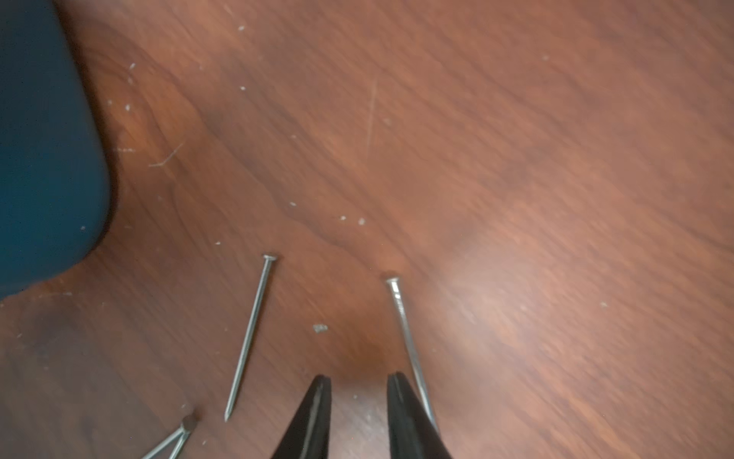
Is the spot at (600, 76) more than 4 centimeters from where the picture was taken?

yes

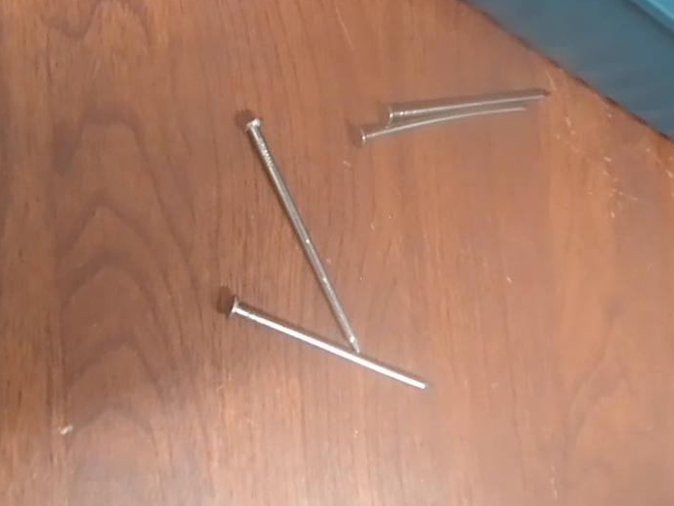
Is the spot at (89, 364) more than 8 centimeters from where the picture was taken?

yes

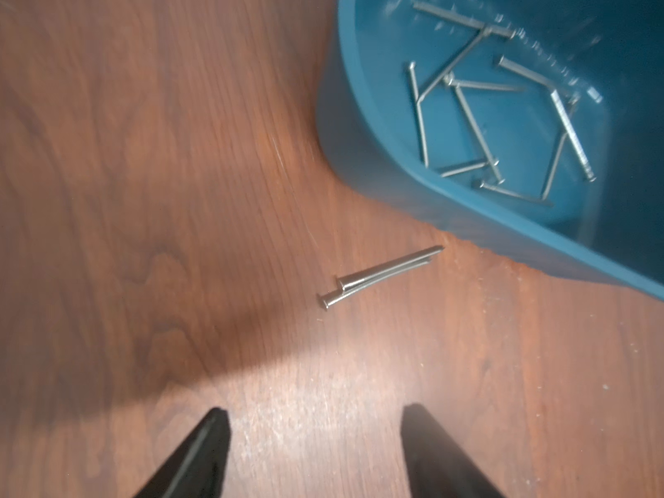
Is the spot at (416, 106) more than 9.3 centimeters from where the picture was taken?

yes

